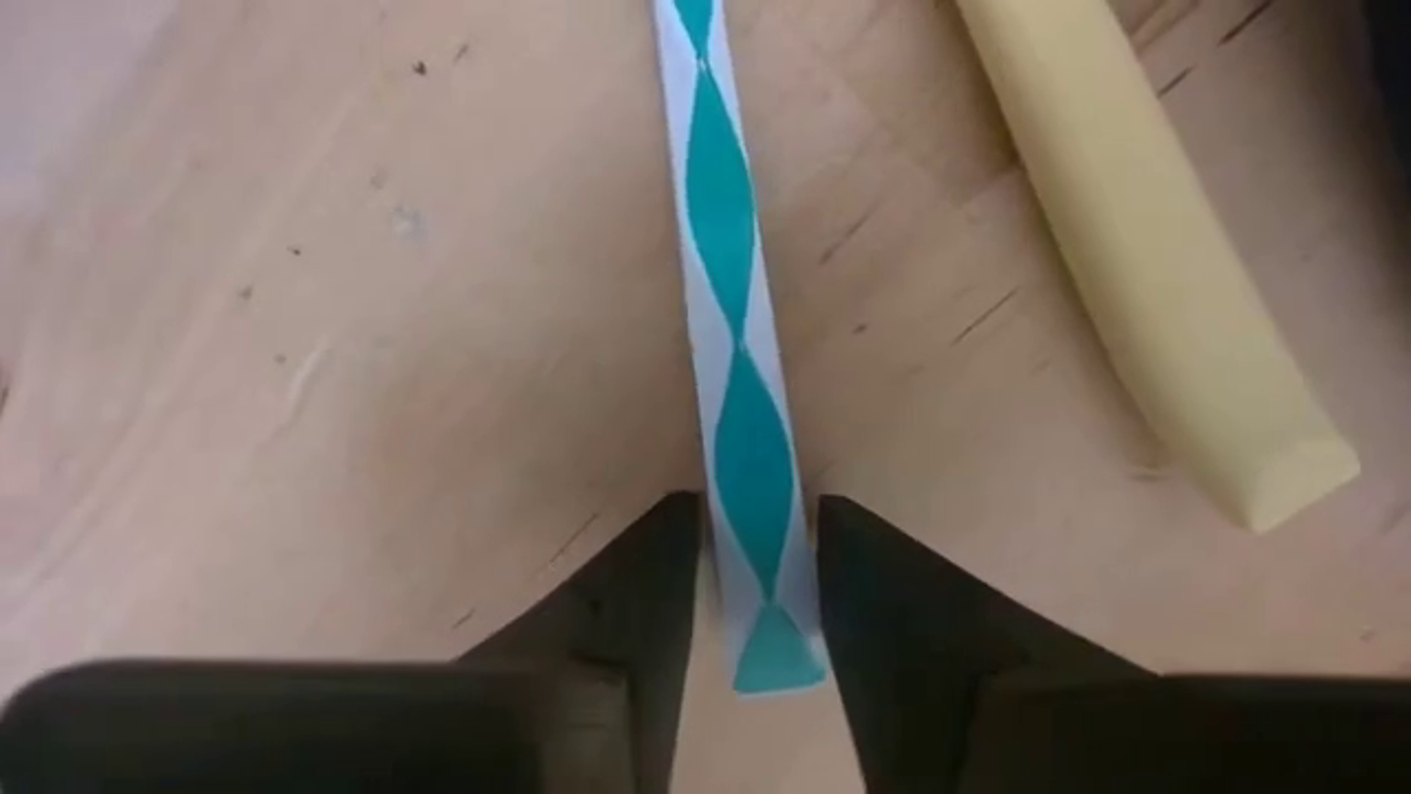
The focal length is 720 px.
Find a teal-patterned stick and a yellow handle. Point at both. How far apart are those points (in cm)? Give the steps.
Teal-patterned stick: pixel (752, 473), depth ≈ 9.2 cm
Yellow handle: pixel (1202, 360), depth ≈ 9.1 cm
Difference in the image plane ≈ 5.9 cm
Depth difference = 9.2 − 9.1 = 0.1 cm
Straight-line distance = √(difference in the image plane² + depth difference²) = √(5.9² + 0.1²) = 5.9 cm
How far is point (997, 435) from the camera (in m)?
0.102
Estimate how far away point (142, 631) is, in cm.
10.3
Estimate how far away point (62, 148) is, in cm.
8.8
